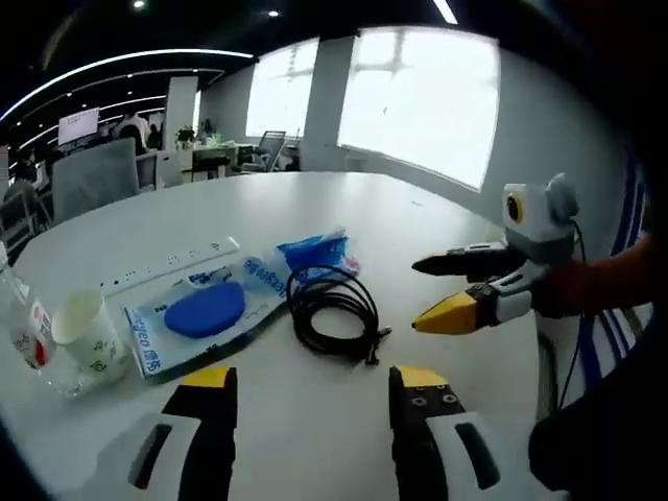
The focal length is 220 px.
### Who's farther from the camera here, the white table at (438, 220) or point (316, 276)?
white table at (438, 220)

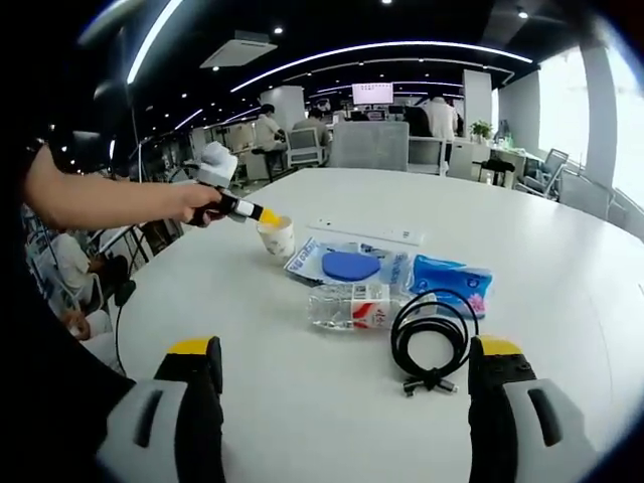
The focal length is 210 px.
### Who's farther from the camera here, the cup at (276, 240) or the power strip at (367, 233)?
power strip

